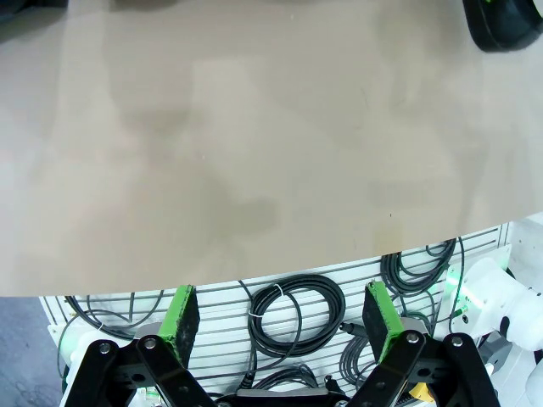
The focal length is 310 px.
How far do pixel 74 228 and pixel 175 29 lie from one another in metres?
0.234

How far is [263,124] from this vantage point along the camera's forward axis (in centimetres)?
29.6

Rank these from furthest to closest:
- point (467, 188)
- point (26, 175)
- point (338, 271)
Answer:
point (338, 271) → point (467, 188) → point (26, 175)

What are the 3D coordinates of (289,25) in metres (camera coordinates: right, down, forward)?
(0.019, -0.184, 0.272)

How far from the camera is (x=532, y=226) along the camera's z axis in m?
1.300

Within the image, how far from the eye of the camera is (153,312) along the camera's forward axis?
48.2cm

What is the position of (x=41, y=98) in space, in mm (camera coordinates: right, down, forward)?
(-242, -114, 243)

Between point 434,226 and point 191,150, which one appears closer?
point 191,150

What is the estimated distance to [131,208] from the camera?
0.295 m

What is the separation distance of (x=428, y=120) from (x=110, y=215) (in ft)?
1.242

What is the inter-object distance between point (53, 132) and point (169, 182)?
142mm

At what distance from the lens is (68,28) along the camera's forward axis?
0.228 metres

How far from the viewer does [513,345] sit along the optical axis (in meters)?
1.457

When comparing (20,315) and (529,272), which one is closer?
(20,315)

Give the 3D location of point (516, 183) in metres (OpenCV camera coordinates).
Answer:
(0.400, -0.038, 0.384)

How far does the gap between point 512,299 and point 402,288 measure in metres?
0.250

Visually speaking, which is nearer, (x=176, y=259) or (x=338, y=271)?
(x=176, y=259)

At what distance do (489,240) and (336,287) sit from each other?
413 millimetres

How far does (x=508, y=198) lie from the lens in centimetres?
38.9

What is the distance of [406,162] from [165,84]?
279 mm

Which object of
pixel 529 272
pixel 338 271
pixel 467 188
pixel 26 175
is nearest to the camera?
pixel 26 175

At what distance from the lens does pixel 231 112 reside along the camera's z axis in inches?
11.32

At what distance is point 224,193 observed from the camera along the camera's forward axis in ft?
1.013
